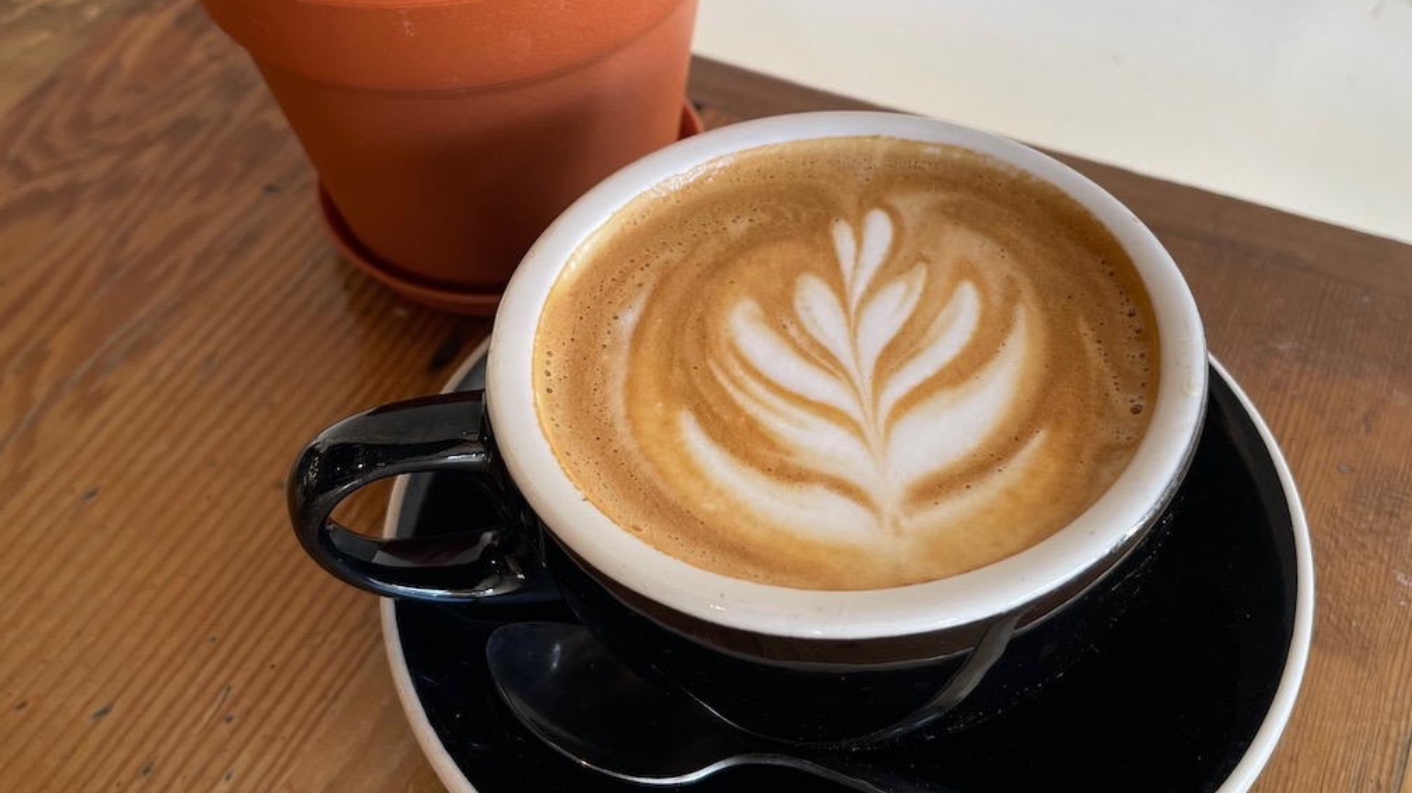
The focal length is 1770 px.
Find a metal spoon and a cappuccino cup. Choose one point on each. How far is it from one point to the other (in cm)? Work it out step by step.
Metal spoon: pixel (703, 748), depth ≈ 26.5 cm
Cappuccino cup: pixel (810, 427), depth ≈ 26.9 cm
Difference across the image ≈ 5.0 cm
Depth difference = 26.9 - 26.5 = 0.4 cm
Total distance = √(difference across the image² + depth difference²) = √(5.0² + 0.4²) = 5.0 cm
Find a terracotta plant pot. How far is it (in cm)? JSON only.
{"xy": [459, 56], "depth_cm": 29.3}
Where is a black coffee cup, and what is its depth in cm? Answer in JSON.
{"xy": [736, 616], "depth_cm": 23.3}
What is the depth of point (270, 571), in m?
0.310
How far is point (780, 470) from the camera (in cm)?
26.4
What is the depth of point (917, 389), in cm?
27.4
